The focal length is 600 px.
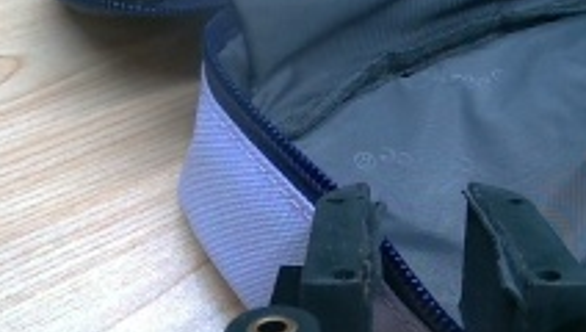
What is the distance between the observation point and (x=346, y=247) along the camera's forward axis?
79mm

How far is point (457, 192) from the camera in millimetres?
166

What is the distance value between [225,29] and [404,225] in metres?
0.071

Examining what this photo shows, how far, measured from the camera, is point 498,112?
18.8 centimetres

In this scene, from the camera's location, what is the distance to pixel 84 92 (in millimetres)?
188

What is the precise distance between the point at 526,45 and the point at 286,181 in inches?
5.76

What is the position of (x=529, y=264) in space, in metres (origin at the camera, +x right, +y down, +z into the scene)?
(0.030, 0.013, 0.073)

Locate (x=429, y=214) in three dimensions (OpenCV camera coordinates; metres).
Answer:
(0.038, 0.013, 0.160)

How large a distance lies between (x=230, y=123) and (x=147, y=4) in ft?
0.211

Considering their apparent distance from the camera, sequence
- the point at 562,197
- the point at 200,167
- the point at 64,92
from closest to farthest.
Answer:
1. the point at 200,167
2. the point at 562,197
3. the point at 64,92

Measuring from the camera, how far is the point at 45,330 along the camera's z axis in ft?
0.443

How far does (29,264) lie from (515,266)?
116 millimetres

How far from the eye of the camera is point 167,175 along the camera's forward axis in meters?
0.168

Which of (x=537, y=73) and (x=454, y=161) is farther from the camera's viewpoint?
(x=537, y=73)

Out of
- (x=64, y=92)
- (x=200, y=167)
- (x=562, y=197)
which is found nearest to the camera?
(x=200, y=167)

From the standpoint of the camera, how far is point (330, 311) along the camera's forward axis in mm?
72

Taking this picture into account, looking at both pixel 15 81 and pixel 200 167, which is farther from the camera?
pixel 15 81

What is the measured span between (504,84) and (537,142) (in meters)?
0.026

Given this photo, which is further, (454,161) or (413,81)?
(413,81)

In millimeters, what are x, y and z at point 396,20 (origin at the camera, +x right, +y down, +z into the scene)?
(34, -47, 195)

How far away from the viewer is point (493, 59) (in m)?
0.204

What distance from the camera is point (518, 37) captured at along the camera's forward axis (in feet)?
0.698

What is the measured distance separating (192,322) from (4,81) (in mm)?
100
